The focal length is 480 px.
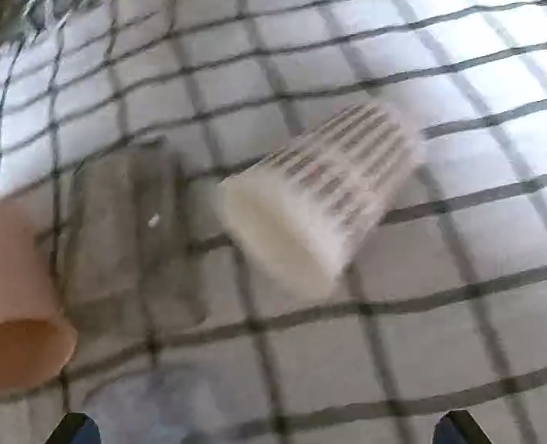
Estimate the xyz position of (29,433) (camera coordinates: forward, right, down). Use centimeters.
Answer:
(23.5, -14.4, 12.0)

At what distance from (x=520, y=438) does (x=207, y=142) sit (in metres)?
0.257

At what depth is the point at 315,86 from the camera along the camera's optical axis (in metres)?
0.325

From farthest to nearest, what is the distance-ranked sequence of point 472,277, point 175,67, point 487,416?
point 175,67 > point 472,277 > point 487,416

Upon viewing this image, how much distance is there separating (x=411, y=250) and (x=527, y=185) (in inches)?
3.42

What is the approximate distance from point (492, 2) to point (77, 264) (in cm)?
37.9

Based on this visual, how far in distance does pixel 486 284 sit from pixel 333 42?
0.698ft

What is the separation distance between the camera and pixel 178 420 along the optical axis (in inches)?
8.68

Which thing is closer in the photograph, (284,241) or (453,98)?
(284,241)

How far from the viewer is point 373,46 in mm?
337

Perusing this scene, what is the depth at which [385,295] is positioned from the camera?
242mm

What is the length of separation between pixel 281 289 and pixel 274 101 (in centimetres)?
13.9

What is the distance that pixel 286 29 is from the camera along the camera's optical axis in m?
0.363

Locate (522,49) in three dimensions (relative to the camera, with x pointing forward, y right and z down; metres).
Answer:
(0.313, 0.187, -0.137)

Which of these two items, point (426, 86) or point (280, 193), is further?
point (426, 86)

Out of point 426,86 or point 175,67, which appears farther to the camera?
point 175,67

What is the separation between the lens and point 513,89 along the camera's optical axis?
11.62 inches

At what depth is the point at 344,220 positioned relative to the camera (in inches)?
8.56

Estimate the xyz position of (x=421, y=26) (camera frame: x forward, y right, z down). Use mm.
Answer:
(340, 114, -155)

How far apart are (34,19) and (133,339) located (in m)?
0.398

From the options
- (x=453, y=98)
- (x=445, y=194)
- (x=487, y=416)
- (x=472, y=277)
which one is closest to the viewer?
(x=487, y=416)

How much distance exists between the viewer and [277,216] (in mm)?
206

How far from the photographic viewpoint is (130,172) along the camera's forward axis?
1.021ft
